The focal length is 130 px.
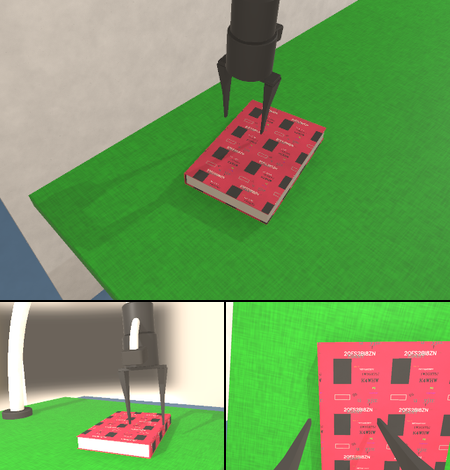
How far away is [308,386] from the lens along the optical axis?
6.32 inches

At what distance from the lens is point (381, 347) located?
125 millimetres

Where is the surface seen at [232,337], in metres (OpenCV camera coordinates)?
(-0.121, -0.055, 0.151)

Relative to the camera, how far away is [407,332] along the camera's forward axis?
145 mm

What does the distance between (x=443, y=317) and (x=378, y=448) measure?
0.16 meters

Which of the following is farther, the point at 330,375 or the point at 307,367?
the point at 307,367

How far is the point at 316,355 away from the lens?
0.15 metres

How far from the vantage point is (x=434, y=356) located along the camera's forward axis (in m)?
0.13

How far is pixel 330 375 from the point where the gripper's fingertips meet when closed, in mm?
48

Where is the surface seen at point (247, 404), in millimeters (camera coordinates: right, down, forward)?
(-115, 24, 168)

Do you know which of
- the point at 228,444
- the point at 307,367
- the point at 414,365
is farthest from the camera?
the point at 228,444

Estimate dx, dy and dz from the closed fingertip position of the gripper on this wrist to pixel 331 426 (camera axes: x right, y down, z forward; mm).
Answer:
(-13, 9, 12)

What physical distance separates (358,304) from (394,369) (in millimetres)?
79

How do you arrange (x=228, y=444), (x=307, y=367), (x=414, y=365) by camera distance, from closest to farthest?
(x=414, y=365)
(x=307, y=367)
(x=228, y=444)

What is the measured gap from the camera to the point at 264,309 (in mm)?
144

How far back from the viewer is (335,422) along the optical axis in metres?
0.14

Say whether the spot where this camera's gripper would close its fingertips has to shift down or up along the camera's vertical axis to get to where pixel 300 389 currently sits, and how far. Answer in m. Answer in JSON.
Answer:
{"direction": "up", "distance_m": 0.031}

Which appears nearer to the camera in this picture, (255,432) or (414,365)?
(414,365)

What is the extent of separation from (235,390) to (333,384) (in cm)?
12.7

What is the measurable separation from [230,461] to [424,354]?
279 millimetres

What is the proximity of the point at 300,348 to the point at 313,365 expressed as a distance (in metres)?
0.02

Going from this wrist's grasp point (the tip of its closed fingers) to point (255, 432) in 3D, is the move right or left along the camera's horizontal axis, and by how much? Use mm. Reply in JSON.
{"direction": "left", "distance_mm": 117}

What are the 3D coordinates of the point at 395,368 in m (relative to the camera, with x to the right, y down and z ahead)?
(0.056, -0.018, 0.129)

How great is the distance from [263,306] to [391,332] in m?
0.14

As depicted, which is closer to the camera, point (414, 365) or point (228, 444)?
point (414, 365)

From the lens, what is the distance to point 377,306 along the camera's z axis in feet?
0.46

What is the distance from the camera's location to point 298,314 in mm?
144
